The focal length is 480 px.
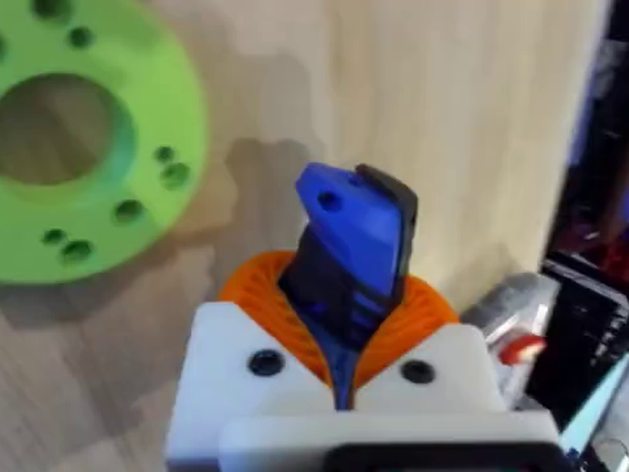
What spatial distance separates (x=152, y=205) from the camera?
160 mm

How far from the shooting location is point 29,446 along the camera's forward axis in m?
0.197

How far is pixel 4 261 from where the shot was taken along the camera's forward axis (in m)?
0.137

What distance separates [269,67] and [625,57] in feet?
4.445

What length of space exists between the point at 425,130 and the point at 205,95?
5.95 inches

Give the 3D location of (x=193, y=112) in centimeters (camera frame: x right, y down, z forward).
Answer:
(-3.9, -4.0, 15.6)

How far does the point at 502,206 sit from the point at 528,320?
0.418 feet

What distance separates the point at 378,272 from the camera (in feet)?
0.519

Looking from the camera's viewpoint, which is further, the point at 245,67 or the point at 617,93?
the point at 617,93

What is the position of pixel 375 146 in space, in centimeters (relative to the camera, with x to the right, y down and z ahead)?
(3.3, -4.9, 26.0)

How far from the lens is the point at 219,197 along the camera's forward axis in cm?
20.4

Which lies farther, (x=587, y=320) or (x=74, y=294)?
(x=587, y=320)

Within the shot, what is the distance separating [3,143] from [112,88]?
0.036 meters

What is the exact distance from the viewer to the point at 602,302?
210.5 cm

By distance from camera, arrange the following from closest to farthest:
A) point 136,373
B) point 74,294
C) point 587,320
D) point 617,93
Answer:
point 74,294
point 136,373
point 617,93
point 587,320

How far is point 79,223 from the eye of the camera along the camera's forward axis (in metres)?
0.146

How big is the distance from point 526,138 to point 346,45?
235mm

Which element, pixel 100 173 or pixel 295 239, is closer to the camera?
pixel 100 173

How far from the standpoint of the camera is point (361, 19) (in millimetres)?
215

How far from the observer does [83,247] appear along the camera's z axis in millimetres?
155

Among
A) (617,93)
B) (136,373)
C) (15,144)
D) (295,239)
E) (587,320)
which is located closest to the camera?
(15,144)

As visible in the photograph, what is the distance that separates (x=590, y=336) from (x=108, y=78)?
2275 millimetres

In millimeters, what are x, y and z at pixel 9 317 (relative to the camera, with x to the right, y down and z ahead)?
(-103, 28, 167)
